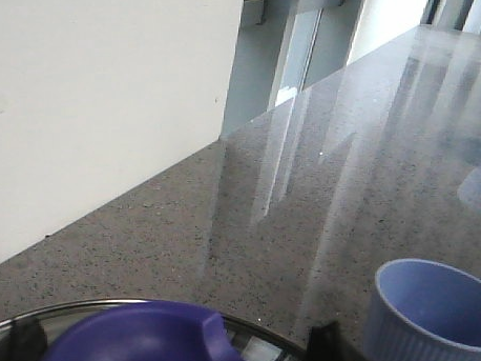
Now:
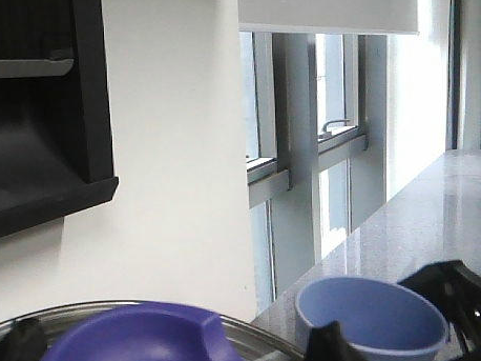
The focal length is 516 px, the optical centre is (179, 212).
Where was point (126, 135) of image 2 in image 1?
out of view
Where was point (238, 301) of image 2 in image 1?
[204, 114]
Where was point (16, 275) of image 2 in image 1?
out of view
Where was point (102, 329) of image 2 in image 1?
on the gripper
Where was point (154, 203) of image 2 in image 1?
out of view
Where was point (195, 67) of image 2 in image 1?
out of view
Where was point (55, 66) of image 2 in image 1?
out of view
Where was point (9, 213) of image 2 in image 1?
out of view
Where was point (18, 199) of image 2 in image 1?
out of view
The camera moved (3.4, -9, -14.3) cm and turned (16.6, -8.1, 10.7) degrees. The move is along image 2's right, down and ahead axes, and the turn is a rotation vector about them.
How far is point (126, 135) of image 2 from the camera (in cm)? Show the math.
In image 1: out of view, so can't triangulate
Depth by eye ≈ 60.8 cm
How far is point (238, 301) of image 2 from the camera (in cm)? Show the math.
In image 1: (204, 114)
Lens distortion: small
Corrected for the turn = (204, 114) rotated by (-16.6, 8.1, -10.7) degrees = (273, 254)
Shift in y = 254 − 301 = -47 px
Pixels from centre = 254 − 212 = 42 px
Depth = (focal length × move down − pixels from centre × move ahead) ÷ shift = (516 × (-9) − 42 × (-14.3)) ÷ (-47) = (-4644 − (-600.6)) ÷ (-47) = -4043.4 ÷ (-47) = 86.0 cm
